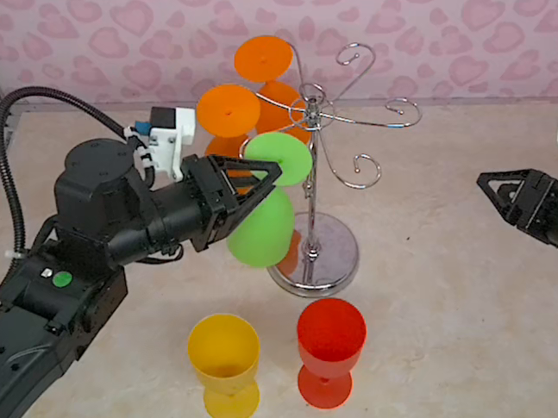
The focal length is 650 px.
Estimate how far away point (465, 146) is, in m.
1.170
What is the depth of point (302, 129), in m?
0.774
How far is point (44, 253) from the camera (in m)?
0.561
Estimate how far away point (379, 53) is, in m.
1.177
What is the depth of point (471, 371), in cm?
90.2
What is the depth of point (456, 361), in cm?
91.1
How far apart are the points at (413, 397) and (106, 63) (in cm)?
77.0
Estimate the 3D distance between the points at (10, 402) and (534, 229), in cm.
54.2
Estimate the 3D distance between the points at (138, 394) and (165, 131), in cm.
42.4
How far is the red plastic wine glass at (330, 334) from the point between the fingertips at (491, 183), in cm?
26.9
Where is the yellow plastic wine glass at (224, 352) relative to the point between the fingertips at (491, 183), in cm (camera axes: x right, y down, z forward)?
-32.7, 21.0, 0.4
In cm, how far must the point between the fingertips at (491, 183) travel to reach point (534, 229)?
10.9
